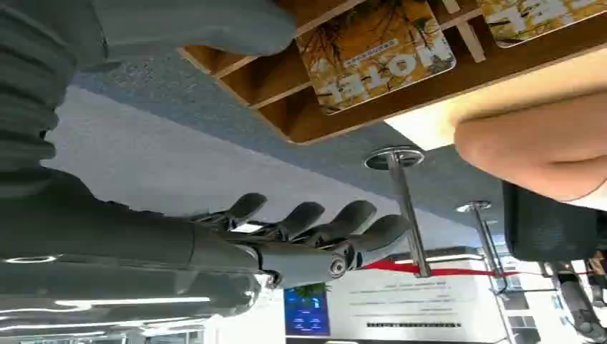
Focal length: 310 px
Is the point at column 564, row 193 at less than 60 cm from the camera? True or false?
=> true
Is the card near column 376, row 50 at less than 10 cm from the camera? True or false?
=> false
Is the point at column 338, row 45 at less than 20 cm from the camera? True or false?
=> true
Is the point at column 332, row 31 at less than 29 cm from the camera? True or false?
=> true
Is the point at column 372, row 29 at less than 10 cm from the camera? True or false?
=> false
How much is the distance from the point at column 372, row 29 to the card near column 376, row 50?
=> Approximately 1.1 cm.
